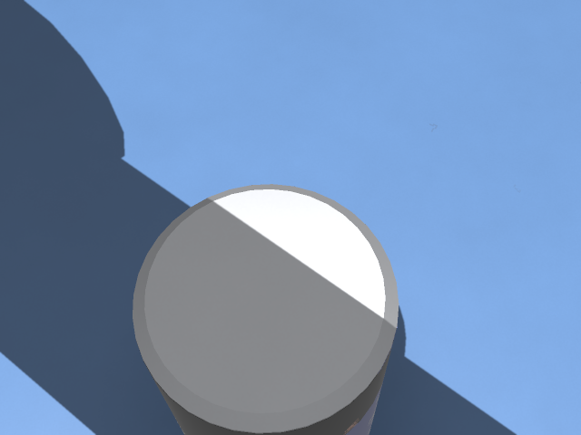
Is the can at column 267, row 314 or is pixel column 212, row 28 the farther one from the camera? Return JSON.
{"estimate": "pixel column 212, row 28"}
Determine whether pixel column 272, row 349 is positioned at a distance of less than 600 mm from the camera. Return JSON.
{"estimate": true}
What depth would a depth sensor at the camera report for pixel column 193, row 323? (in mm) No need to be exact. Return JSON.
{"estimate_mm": 231}
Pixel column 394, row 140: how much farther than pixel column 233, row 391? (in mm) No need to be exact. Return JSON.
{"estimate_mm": 164}
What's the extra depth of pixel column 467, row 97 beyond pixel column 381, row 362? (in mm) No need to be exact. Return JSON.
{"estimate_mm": 168}
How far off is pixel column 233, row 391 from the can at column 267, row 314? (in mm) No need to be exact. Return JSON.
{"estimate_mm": 23}
